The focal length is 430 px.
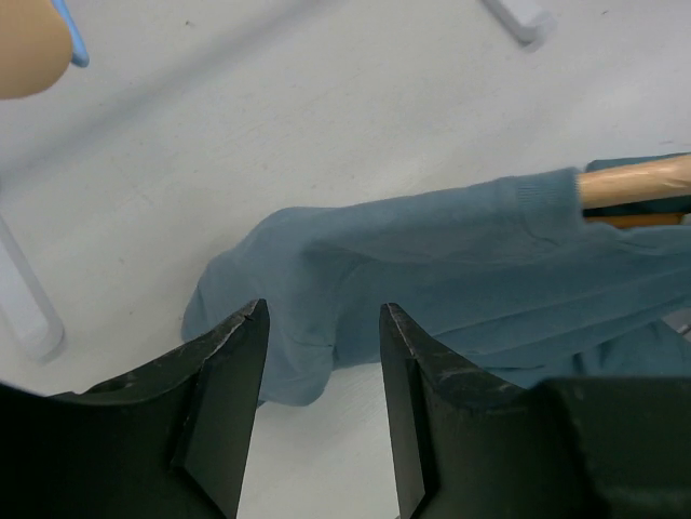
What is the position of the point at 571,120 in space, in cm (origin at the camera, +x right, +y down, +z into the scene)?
(25.2, -15.3, 45.2)

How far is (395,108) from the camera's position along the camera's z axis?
1.458 feet

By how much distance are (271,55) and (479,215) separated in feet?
1.208

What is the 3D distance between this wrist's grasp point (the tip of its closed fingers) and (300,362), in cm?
12.0

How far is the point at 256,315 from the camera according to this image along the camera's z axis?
0.134 m

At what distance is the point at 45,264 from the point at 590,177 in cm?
45.2

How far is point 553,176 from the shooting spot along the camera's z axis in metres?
0.154

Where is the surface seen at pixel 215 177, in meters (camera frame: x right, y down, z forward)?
(-0.122, -0.086, 0.425)

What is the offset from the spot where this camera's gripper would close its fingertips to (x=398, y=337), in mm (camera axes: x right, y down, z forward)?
(21, 2, -43)

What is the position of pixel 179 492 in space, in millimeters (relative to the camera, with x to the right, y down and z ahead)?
(-28, 41, 75)

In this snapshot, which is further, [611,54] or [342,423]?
[611,54]

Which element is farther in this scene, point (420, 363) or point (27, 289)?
point (27, 289)

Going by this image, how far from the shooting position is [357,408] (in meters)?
0.400

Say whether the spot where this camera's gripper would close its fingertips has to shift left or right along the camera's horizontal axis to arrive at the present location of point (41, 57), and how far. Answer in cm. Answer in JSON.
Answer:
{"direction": "left", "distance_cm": 6.0}

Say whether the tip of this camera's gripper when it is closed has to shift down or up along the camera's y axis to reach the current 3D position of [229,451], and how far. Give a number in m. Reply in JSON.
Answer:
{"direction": "down", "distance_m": 0.029}

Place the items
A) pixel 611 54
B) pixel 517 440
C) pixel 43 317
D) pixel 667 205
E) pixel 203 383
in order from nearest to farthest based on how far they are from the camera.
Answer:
1. pixel 517 440
2. pixel 203 383
3. pixel 667 205
4. pixel 43 317
5. pixel 611 54

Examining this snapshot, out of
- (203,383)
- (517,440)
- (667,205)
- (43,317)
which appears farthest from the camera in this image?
(43,317)

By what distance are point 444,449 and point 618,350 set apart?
416mm

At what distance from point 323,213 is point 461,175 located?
28.2 centimetres

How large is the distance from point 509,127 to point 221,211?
312mm

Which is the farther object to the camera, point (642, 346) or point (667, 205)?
point (642, 346)

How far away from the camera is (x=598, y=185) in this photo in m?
0.152

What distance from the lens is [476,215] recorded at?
0.541 feet

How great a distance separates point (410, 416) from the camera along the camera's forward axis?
0.280 feet

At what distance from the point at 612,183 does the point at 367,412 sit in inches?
12.16

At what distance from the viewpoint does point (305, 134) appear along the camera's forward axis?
0.436 metres

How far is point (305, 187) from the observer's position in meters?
0.428
